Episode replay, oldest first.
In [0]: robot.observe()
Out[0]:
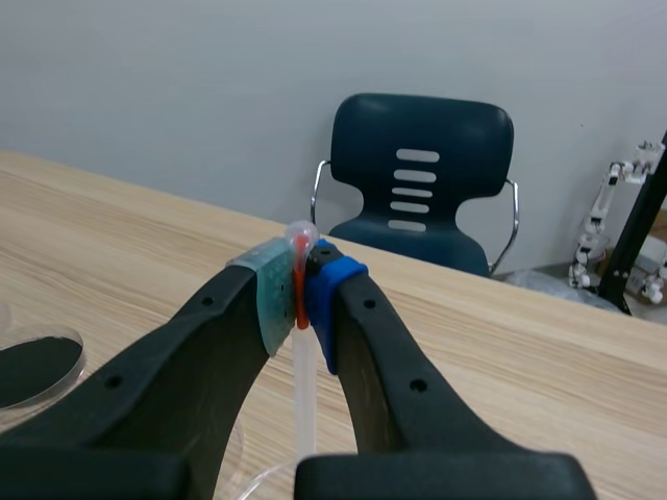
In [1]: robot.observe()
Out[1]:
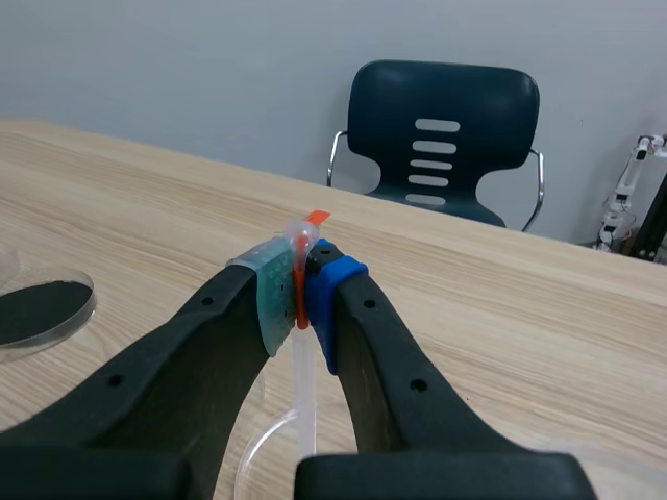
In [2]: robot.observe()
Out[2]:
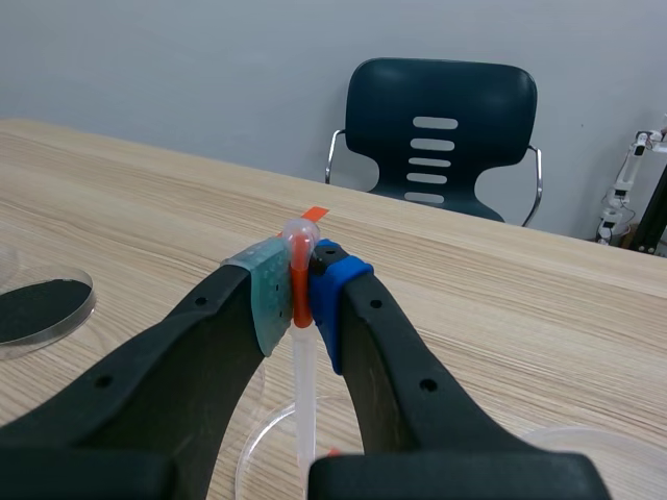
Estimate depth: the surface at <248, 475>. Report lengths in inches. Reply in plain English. The distance from the camera to the surface at <248, 475> is 7.9 inches.
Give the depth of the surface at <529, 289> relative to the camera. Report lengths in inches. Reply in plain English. Relative to the camera, the surface at <529, 289> sits at a depth of 13.3 inches.
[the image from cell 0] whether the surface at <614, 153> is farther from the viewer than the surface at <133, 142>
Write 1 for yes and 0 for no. 1
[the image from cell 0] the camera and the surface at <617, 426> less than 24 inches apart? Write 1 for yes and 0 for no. 1
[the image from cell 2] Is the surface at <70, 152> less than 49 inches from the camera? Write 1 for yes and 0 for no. 1
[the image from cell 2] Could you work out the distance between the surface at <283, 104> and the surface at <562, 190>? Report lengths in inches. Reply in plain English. A string stretched from the surface at <283, 104> to the surface at <562, 190> would measure 34.5 inches.
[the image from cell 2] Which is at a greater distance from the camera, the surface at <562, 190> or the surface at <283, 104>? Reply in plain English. Comparing how far the surface at <562, 190> and the surface at <283, 104> are from the camera, the farther is the surface at <562, 190>.
